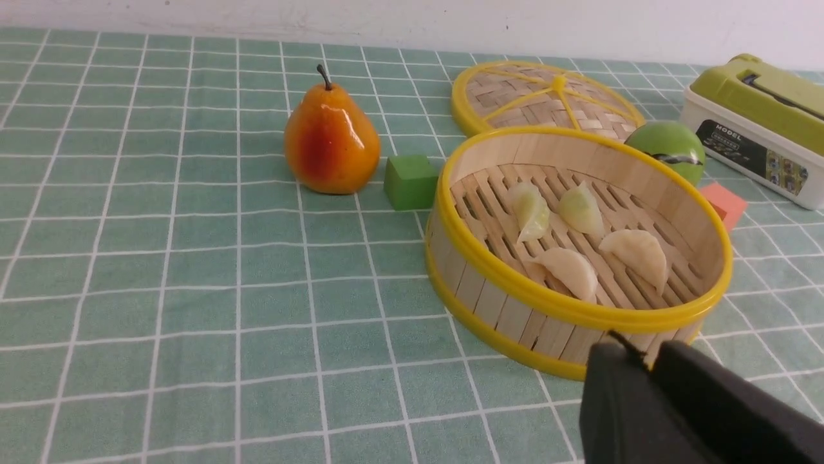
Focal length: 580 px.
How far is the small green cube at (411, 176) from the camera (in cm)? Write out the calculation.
Real size ≈ 4.7 cm
Endpoints: (411, 155), (411, 209)
Apparent size = 209 - 155 = 54 px
Distance from the camera = focal length × real size / apparent size = 580 × 4.7 / 54 = 50.5 cm
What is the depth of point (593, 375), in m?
0.112
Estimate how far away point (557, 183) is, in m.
0.520
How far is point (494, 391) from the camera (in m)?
0.377
